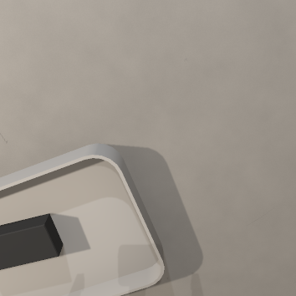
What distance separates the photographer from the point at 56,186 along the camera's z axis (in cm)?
33.3

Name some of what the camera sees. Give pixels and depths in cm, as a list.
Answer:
- tray (42, 289): 37.7 cm
- box (17, 243): 33.2 cm

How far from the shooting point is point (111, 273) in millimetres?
371

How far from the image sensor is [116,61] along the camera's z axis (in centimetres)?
29.6

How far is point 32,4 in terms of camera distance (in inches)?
11.04

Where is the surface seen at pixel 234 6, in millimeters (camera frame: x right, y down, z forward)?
(66, -107, 282)

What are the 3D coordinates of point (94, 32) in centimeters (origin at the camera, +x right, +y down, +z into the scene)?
(-4.2, -8.9, 28.8)

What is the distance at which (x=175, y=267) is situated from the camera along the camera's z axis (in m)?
0.37

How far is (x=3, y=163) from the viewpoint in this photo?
12.91 inches

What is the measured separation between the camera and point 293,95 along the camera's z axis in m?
0.31

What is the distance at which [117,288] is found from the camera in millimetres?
359
